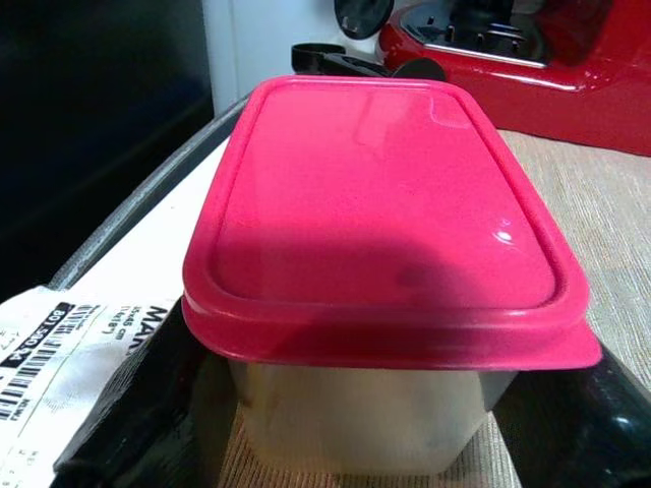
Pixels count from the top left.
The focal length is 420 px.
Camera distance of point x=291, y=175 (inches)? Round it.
3 in
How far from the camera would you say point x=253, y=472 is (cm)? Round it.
10 cm
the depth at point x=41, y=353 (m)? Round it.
0.12 m
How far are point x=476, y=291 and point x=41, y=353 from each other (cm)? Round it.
12 cm
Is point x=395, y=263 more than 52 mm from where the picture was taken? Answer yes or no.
Yes
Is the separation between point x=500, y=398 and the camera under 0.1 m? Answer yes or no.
Yes
